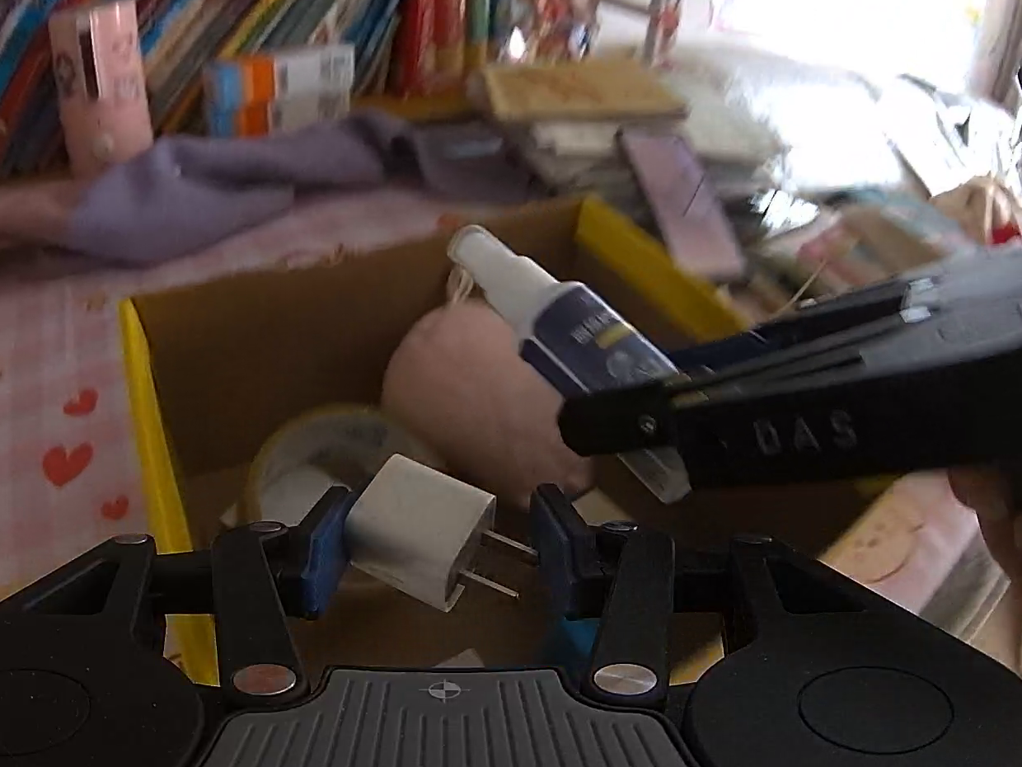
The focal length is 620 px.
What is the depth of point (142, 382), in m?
0.206
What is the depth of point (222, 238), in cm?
49.0
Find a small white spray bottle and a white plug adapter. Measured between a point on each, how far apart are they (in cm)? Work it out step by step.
Small white spray bottle: at (575, 341), depth ≈ 18.7 cm
White plug adapter: at (414, 528), depth ≈ 13.0 cm
Difference across the image ≈ 6.2 cm
Depth difference = 18.7 - 13.0 = 5.7 cm
Distance = √(difference across the image² + depth difference²) = √(6.2² + 5.7²) = 8.4 cm
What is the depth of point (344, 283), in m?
0.280
